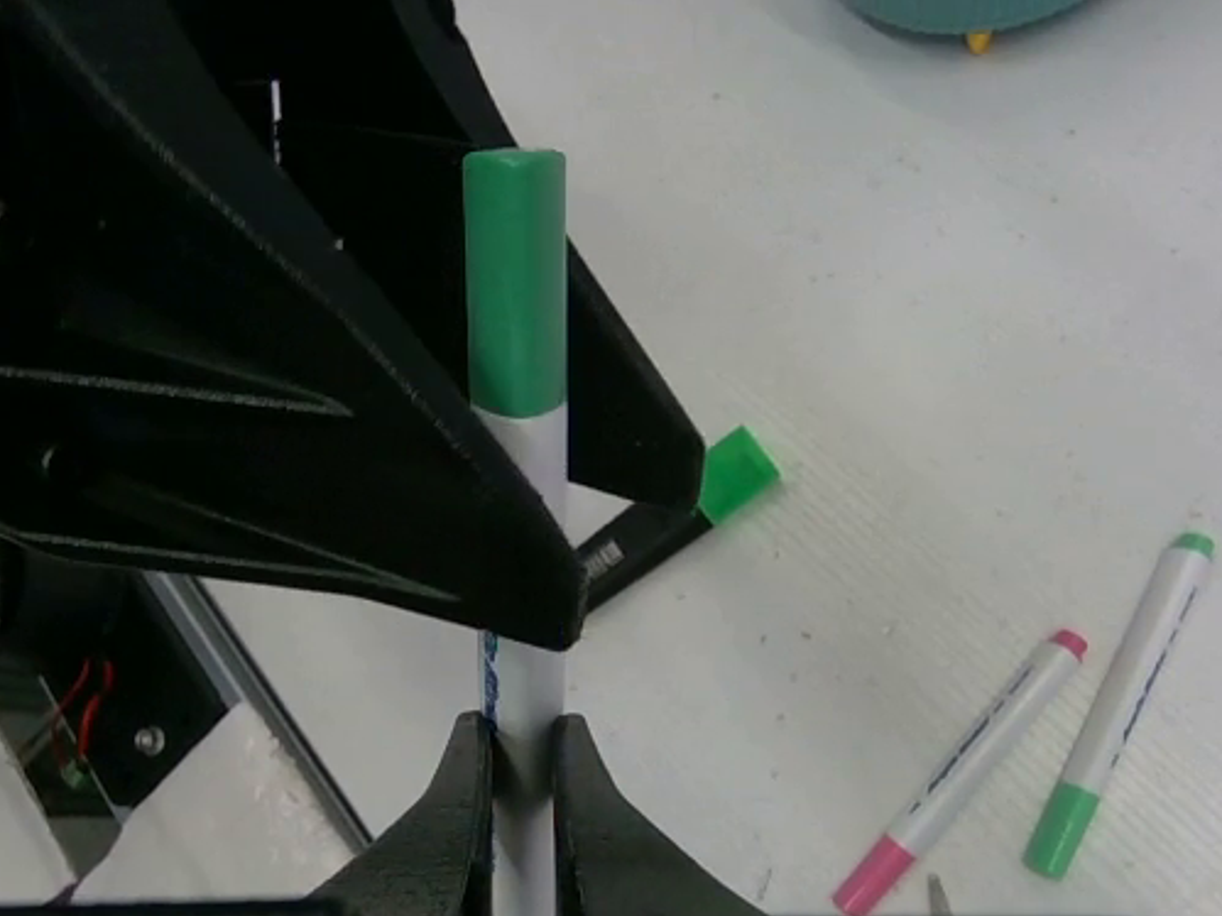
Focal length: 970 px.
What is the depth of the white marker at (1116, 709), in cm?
32.1
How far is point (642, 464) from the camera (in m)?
0.166
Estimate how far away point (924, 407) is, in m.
0.362
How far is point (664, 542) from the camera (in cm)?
37.4
